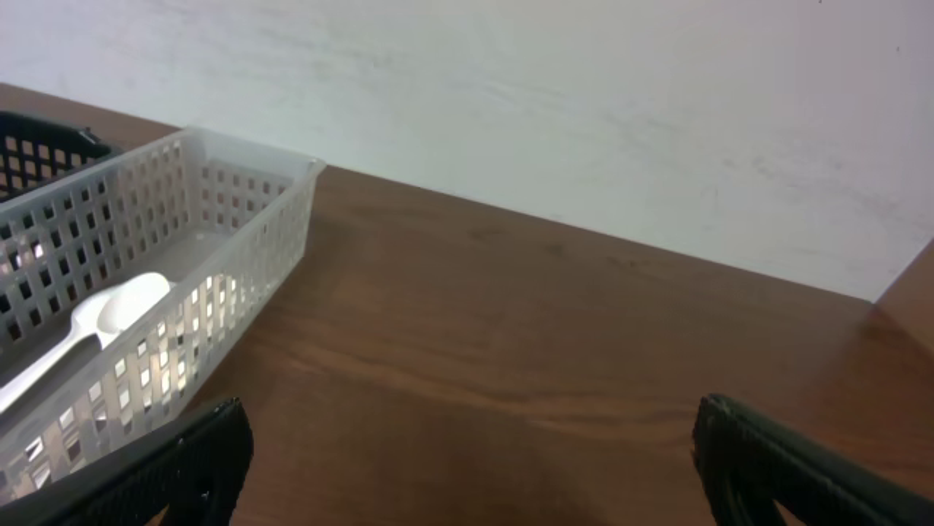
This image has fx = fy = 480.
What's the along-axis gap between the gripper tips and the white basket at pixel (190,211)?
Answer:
0.321 metres
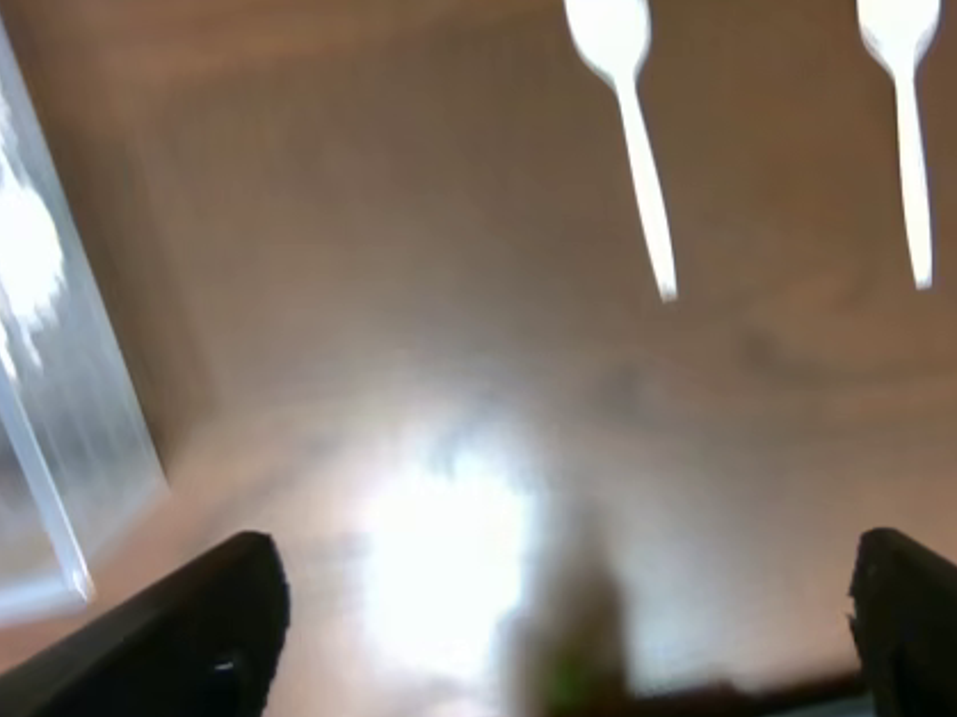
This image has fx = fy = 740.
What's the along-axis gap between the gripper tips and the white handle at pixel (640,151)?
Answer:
0.284 metres
